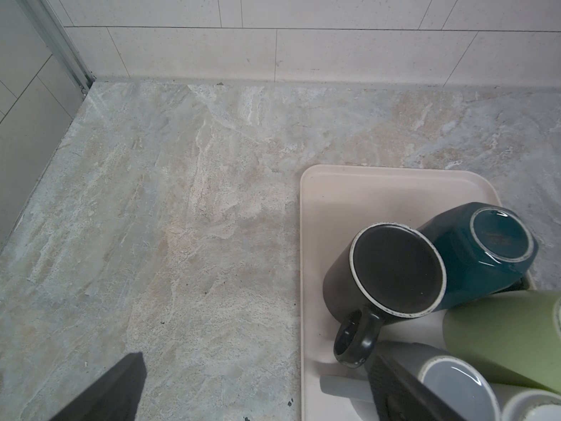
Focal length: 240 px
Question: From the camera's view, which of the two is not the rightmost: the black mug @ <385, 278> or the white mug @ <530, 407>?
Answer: the black mug

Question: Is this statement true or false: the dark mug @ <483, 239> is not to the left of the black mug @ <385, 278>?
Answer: true

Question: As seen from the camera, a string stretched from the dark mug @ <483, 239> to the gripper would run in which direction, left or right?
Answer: left

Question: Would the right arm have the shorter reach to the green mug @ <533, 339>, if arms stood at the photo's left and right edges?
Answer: yes

